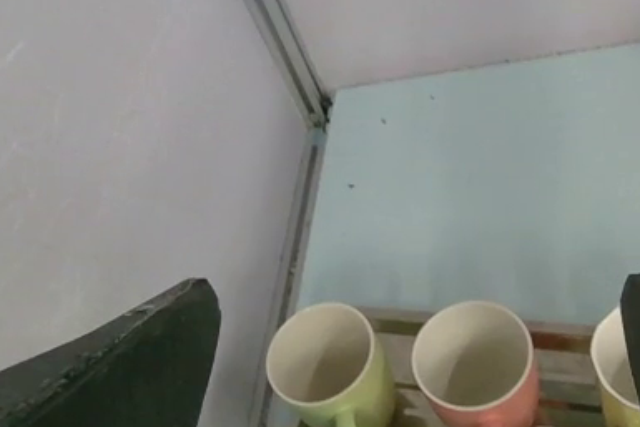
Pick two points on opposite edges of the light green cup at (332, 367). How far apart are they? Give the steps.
True size: about 10.5 cm
Endpoints: (284, 323), (389, 418)
Size in the image = sqrt((389 - 284)^2 + (418 - 323)^2) = 142 px
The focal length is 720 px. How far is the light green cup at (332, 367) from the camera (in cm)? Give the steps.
Depth = focal length * true size / size in the image = 720 * 10.5 / 142 = 53.2 cm
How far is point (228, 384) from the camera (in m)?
0.635
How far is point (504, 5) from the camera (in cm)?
77.6
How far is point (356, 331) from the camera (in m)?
0.538
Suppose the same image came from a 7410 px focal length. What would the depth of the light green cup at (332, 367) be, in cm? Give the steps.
Depth = focal length * true size / size in the image = 7410 * 10.5 / 142 = 547.9 cm
